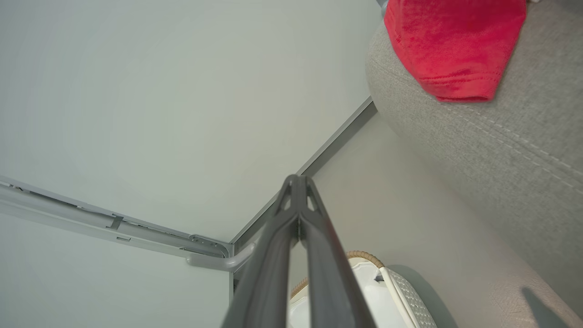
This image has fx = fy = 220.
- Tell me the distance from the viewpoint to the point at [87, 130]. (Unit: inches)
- 21.7 inches or so.
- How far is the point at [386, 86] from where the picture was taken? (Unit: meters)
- 0.288 meters from the camera.
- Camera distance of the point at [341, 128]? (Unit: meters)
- Estimated at 0.709 meters.
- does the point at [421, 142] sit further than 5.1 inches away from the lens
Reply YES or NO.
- YES
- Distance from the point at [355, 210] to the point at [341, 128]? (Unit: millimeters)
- My estimate is 257 millimeters.
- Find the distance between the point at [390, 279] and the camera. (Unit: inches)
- Approximately 12.8 inches.
